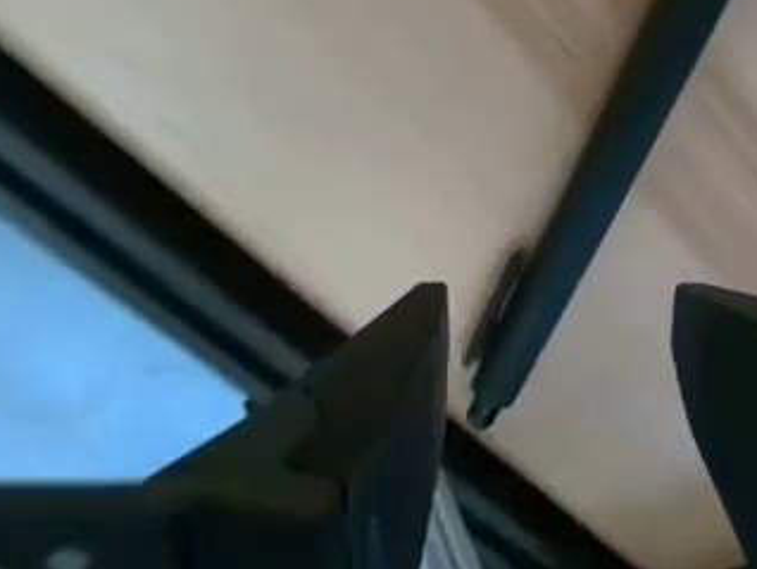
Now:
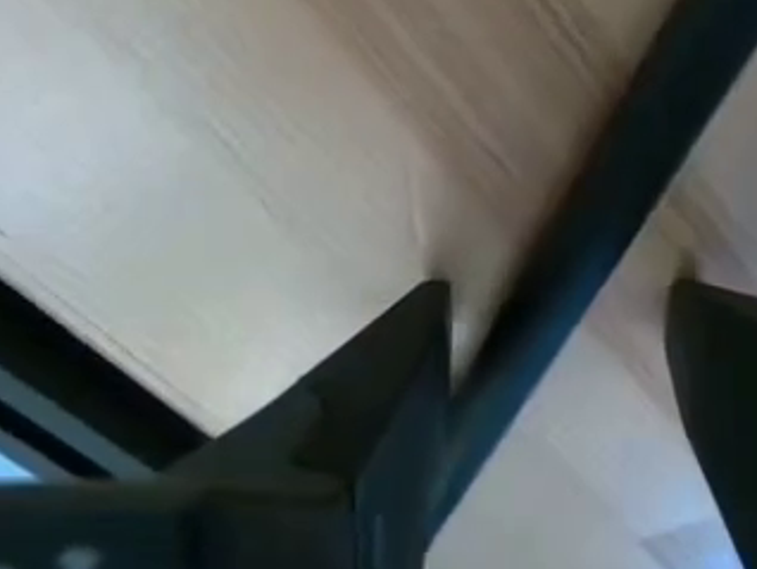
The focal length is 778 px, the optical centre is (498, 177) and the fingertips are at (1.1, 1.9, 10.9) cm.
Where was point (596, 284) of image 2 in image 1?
[643, 153]
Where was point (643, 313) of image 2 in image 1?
[685, 163]
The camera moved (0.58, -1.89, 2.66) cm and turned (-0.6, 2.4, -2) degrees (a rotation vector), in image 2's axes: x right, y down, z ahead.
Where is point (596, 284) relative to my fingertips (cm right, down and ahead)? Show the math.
In image 1: (643, 153)
Lens distortion: small
With the camera's turn undone = (643, 153) rotated by (0.6, -2.4, 2) degrees = (610, 150)
Disparity in y = 150 − 284 = -134 px
Pixels from centre = 150 − 177 = -27 px
Depth = (focal length × move down − pixels from centre × move ahead) ÷ disparity = (778 × (-1.89) − (-27) × 2.66) ÷ (-134) = (-1470.42 − (-71.82)) ÷ (-134) = -1398.6 ÷ (-134) = 10.4 cm
Right of the camera = (x − centre x) × depth ÷ focal length = (596 − 498) × 10.4 ÷ 778 = 1.3 cm
Down from the camera = (y − centre y) × depth ÷ focal length = (284 − 177) × 10.4 ÷ 778 = 1.4 cm
Offset = (right, down, depth) − fingertips = (1.3, 1.4, 10.4) − (1.1, 1.9, 10.9) = (0.2, -0.5, -0.5) cm
Would the fingertips close on that exact spot? yes
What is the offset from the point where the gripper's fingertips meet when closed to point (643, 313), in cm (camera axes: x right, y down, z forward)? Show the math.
In image 1: (685, 163)
Lens distortion: small
With the camera's turn undone = (685, 163) rotated by (0.6, -2.4, 2) degrees = (651, 161)
Disparity in y = 161 − 313 = -152 px
Pixels from centre = 161 − 177 = -16 px
Depth = (focal length × move down − pixels from centre × move ahead) ÷ disparity = (778 × (-1.89) − (-16) × 2.66) ÷ (-152) = (-1470.42 − (-42.56)) ÷ (-152) = -1427.86 ÷ (-152) = 9.4 cm
Right of the camera = (x − centre x) × depth ÷ focal length = (643 − 498) × 9.4 ÷ 778 = 1.8 cm
Down from the camera = (y − centre y) × depth ÷ focal length = (313 − 177) × 9.4 ÷ 778 = 1.6 cm
Offset = (right, down, depth) − fingertips = (1.8, 1.6, 9.4) − (1.1, 1.9, 10.9) = (0.7, -0.3, -1.5) cm
Would the fingertips close on that exact spot? yes
